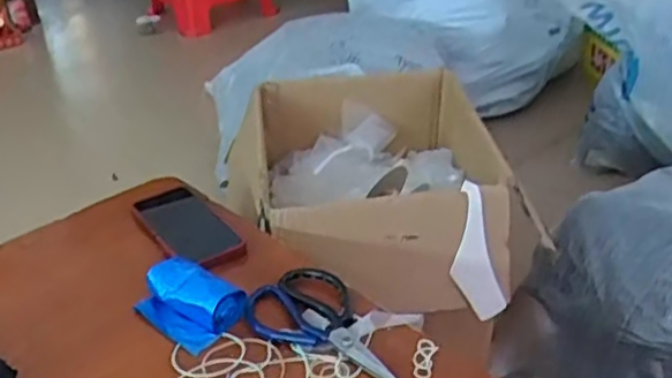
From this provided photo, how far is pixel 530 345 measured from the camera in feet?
3.62

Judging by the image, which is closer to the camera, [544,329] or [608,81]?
[544,329]

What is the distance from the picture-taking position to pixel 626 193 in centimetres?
109.7

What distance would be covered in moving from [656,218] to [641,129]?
694mm

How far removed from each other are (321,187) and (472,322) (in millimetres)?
375

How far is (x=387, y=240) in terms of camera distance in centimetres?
91.9

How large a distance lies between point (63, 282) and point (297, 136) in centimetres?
59.6

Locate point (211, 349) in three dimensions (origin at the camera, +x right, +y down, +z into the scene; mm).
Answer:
(-120, 155, 703)

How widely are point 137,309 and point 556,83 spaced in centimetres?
162.4

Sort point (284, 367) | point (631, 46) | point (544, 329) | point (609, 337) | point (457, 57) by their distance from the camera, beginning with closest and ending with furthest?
point (284, 367) < point (609, 337) < point (544, 329) < point (631, 46) < point (457, 57)

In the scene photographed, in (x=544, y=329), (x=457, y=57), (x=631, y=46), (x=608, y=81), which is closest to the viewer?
(x=544, y=329)

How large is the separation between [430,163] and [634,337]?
0.43 metres

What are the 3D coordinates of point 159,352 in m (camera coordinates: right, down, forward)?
(-0.171, 0.158, 0.708)

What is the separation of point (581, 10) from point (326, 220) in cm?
91.8

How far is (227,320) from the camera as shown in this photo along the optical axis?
0.72m

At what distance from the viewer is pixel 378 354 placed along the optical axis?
2.273 ft

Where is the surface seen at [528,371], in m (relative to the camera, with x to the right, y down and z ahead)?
(0.298, 0.283, 1.118)

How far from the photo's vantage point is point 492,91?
1996 millimetres

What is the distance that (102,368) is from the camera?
0.72 metres

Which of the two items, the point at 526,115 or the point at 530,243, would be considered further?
the point at 526,115

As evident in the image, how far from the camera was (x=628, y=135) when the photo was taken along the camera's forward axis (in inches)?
66.10

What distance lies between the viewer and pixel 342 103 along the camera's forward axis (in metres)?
1.26

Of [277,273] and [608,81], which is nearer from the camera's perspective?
[277,273]
